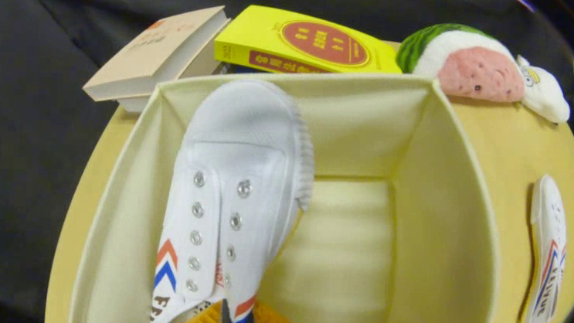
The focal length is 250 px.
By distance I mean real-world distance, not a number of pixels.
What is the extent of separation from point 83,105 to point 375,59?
2.385 ft

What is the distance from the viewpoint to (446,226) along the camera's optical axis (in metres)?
0.126

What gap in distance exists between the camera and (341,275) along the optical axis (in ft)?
0.669

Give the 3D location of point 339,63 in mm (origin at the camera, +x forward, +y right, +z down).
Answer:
(298, 73, -147)

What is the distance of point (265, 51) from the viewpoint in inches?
10.99

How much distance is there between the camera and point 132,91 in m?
0.261

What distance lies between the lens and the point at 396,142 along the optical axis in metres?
0.184

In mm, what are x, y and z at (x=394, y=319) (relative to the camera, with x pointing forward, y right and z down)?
(158, 103, 149)

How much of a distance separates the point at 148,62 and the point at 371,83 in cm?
26.6

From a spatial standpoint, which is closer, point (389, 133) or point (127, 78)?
point (389, 133)

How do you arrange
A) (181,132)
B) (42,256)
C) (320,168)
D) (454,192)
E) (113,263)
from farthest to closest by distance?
(42,256)
(320,168)
(181,132)
(454,192)
(113,263)

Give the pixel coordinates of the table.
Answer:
(514, 149)

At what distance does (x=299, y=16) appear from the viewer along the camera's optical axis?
34.8 cm

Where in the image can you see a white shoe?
[225, 207]

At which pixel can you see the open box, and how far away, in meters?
(441, 234), 0.131 meters

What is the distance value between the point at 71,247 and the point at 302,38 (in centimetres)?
48.0

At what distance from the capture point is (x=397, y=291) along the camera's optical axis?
0.581ft

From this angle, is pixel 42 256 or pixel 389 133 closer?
pixel 389 133

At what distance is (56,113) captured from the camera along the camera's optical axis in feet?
1.433
